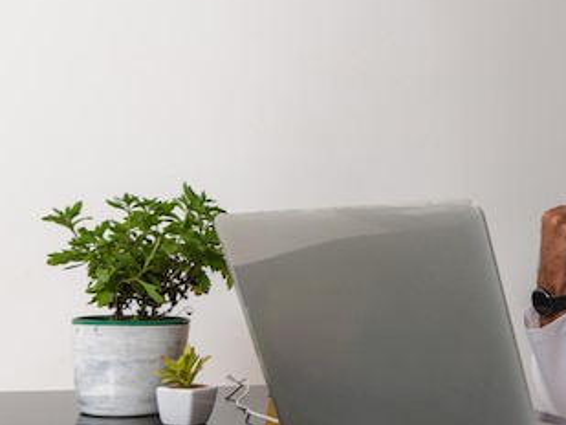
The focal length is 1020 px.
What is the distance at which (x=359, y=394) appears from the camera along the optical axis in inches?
40.2

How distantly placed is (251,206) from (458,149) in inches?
23.0

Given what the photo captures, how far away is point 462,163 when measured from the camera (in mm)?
2571

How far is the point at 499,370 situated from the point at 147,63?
61.0 inches

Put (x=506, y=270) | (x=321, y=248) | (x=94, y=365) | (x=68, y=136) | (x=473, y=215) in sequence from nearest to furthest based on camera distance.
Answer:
(x=473, y=215), (x=321, y=248), (x=94, y=365), (x=68, y=136), (x=506, y=270)

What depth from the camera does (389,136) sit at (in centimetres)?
248

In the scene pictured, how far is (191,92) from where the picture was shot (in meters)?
2.28

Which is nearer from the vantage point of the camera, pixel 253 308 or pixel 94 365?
pixel 253 308

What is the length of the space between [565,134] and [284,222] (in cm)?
183

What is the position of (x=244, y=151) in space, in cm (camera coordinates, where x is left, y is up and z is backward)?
(9, 14, -233)

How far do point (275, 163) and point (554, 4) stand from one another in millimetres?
935

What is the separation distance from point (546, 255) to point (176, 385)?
2.33 feet

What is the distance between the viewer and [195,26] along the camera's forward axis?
7.51 ft

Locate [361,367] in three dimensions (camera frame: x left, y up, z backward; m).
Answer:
(-0.08, -0.15, -1.00)

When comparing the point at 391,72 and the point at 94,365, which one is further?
the point at 391,72

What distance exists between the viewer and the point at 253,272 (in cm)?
113

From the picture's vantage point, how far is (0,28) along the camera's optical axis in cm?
214

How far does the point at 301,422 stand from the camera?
1149mm

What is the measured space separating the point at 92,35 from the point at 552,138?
1.23m

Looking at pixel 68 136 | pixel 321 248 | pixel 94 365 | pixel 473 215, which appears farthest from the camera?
pixel 68 136

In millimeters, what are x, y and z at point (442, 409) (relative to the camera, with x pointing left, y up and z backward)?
(-144, -179, -920)

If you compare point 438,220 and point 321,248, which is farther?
point 321,248

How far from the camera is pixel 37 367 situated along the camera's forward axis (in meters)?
2.16
